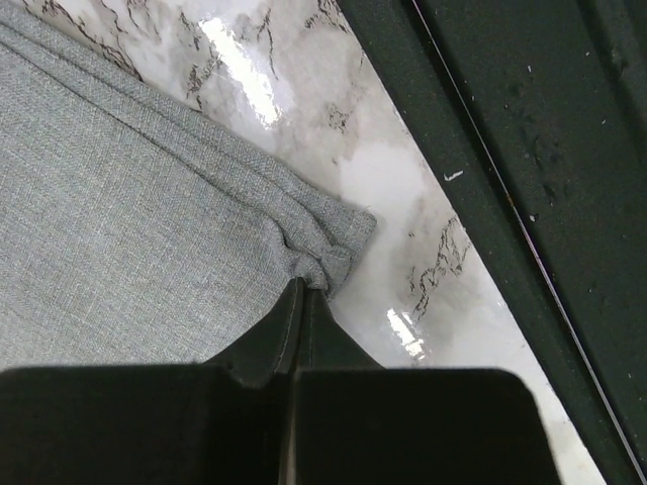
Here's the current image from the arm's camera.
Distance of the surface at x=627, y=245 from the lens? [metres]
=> Around 0.14 metres.
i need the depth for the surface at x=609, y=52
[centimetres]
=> About 12 centimetres from the camera.
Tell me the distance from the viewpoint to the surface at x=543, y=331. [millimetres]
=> About 153 millimetres.
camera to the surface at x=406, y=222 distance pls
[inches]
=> Roughly 6 inches from the viewpoint.
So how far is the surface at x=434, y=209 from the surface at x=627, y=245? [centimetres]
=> 7 centimetres
